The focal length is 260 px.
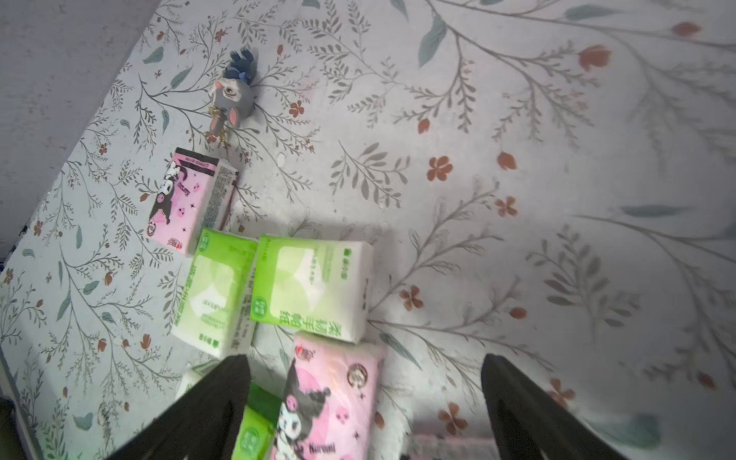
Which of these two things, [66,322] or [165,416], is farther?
[66,322]

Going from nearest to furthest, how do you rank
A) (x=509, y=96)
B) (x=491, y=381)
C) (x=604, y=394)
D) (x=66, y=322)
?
1. (x=491, y=381)
2. (x=604, y=394)
3. (x=509, y=96)
4. (x=66, y=322)

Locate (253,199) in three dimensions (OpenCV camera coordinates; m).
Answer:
(-0.091, -0.020, 0.213)

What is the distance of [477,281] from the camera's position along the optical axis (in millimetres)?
150

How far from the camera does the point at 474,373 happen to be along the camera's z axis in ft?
0.466

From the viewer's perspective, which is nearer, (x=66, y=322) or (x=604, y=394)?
(x=604, y=394)

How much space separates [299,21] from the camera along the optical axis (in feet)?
0.764

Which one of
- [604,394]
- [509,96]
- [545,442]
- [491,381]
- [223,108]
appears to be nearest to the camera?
[545,442]

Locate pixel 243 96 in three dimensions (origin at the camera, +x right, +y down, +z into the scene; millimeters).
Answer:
(-99, -99, 213)

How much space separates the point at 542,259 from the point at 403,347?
0.092m

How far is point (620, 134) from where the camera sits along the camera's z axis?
0.141m

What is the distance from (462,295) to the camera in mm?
151

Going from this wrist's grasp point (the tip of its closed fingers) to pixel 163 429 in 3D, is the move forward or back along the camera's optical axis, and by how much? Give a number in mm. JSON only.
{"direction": "back", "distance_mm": 34}

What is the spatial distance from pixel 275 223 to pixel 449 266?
131mm

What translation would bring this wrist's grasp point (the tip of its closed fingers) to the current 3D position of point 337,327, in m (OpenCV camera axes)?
(-0.015, 0.002, 0.047)

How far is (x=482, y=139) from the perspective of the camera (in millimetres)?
163

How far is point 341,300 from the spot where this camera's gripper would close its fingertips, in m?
0.051

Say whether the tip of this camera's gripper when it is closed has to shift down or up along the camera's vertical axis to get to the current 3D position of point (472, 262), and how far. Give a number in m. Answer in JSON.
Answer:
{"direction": "up", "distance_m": 0.030}

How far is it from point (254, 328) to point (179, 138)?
0.636ft

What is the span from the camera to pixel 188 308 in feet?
0.580

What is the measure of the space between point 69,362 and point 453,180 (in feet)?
1.246

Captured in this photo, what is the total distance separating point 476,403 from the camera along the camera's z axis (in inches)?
5.49

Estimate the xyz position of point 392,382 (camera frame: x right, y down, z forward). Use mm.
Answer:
(17, 88, 155)

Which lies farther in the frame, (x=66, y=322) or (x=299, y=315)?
(x=66, y=322)

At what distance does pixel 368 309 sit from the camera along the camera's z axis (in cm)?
15.4

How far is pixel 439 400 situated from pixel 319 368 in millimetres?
70

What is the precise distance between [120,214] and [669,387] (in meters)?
0.422
